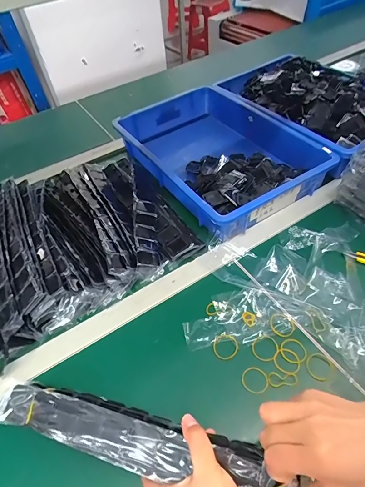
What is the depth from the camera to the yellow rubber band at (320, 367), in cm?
43.1
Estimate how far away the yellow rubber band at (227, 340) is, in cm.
45.4
